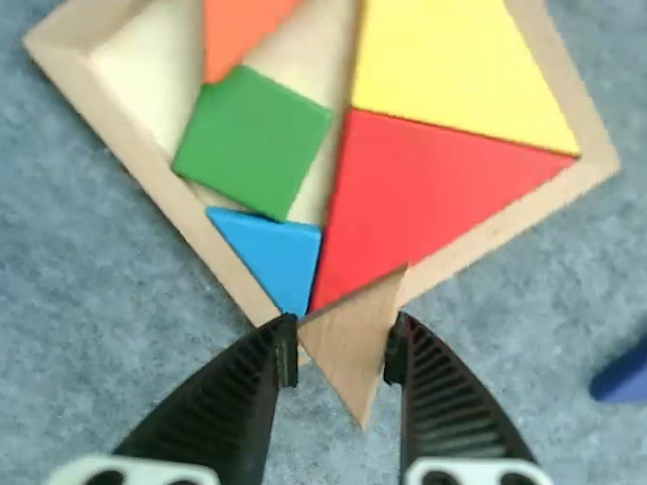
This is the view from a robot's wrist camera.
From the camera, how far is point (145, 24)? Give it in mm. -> It's 125 millimetres away.
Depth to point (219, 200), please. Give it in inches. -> Roughly 5.4 inches from the viewpoint.
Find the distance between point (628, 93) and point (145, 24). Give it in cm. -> Best guess: 14.3 centimetres.
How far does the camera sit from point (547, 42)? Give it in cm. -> 12.5 centimetres.
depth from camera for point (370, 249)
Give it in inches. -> Around 5.4 inches.
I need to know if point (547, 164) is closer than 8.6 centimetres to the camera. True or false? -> false
